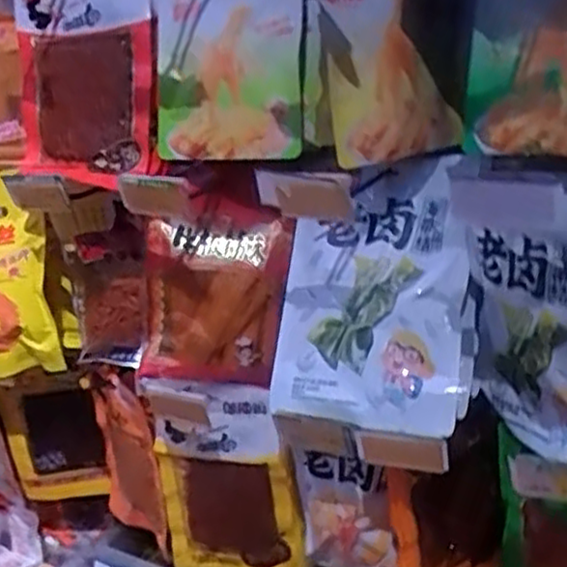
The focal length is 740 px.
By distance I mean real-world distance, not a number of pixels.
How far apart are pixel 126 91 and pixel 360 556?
2.000 feet

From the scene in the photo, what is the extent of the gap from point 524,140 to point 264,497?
0.536 m

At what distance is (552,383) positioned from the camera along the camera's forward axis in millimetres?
661

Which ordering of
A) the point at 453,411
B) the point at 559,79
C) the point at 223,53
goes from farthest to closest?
the point at 223,53, the point at 453,411, the point at 559,79

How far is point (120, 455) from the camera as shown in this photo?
104.7 cm

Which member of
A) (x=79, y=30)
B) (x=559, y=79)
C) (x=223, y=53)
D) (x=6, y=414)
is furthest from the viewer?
(x=6, y=414)

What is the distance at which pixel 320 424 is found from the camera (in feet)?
2.463

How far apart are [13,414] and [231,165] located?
53.6cm

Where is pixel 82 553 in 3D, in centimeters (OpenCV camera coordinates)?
(-33.6, 45.4, 127.7)

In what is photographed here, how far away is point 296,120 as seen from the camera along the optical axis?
779 millimetres

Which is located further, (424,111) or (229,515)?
(229,515)

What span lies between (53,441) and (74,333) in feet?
0.677

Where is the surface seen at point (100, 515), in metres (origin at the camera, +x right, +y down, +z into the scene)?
(-0.326, 0.416, 1.360)

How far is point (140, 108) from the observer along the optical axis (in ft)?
2.785

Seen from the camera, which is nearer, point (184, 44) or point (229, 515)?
point (184, 44)

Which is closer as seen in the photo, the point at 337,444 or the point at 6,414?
the point at 337,444

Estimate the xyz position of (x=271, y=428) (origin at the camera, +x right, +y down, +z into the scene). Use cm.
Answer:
(-1.3, 17.2, 88.6)

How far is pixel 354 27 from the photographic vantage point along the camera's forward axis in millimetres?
684

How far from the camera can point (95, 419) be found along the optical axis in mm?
1122

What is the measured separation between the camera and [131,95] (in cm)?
85.8

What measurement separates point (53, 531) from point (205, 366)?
59.3 cm

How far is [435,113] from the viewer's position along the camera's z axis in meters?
0.729

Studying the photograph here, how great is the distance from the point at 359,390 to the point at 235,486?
0.914 feet
